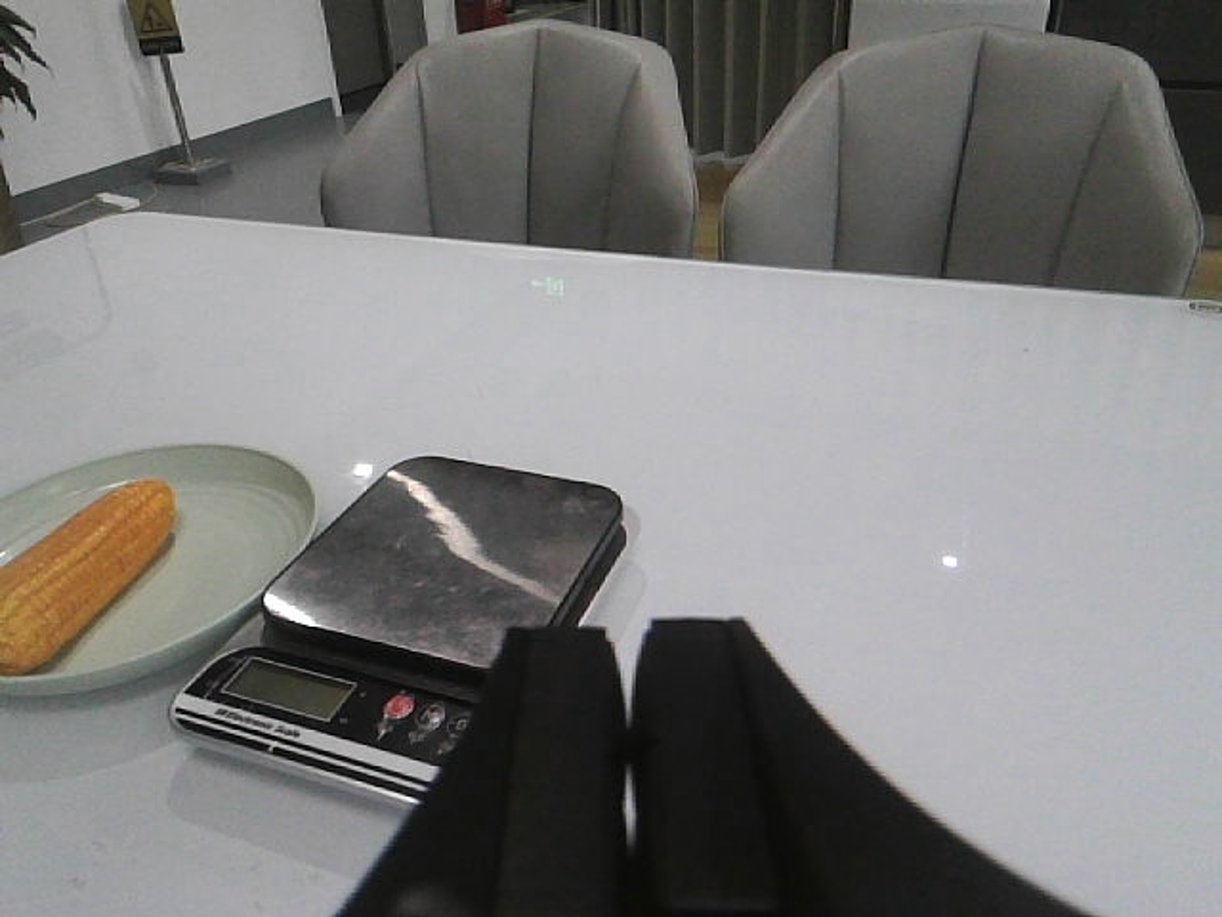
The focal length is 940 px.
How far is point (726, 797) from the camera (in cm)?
8.3
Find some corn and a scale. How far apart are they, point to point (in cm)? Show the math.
Corn: at (81, 568), depth ≈ 45.1 cm
Scale: at (430, 572), depth ≈ 43.8 cm
Gap in the image plane ≈ 16.8 cm
Depth gap = 45.1 - 43.8 = 1.3 cm
Total distance = sqrt(gap in the image plane^2 + depth gap^2) = sqrt(16.8^2 + 1.3^2) = 16.9 cm
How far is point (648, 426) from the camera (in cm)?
62.5
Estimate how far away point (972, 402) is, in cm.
63.9
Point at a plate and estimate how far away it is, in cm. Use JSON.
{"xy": [237, 543], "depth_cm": 51.7}
